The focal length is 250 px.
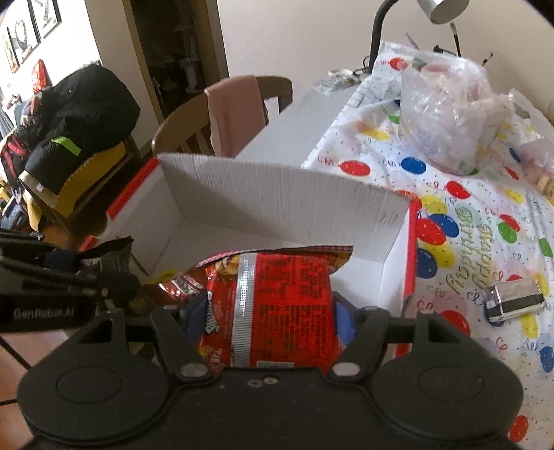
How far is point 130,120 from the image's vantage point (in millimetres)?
1454

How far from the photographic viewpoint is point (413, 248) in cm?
17.4

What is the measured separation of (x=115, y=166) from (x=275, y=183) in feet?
5.796

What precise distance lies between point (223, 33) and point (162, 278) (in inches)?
41.07

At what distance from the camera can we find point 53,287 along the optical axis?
0.297 ft

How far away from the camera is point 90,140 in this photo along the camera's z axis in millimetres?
1191

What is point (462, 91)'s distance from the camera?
0.921ft

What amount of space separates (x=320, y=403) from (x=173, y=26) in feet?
10.778

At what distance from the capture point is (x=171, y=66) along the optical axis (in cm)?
247.8

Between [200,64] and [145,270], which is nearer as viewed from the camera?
[145,270]

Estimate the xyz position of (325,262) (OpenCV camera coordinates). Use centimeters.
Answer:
(3.0, 1.5, 13.8)

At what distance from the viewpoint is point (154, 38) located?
202.5cm

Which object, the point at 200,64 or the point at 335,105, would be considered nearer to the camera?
the point at 335,105

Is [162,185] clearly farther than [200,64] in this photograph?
No

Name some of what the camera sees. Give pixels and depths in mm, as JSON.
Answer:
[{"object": "red snack bag", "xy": [287, 298], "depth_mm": 127}]

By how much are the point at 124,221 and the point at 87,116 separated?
1.444 m

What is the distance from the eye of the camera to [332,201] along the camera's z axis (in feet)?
0.785

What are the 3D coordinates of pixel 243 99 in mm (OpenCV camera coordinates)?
(-73, -362, 621)
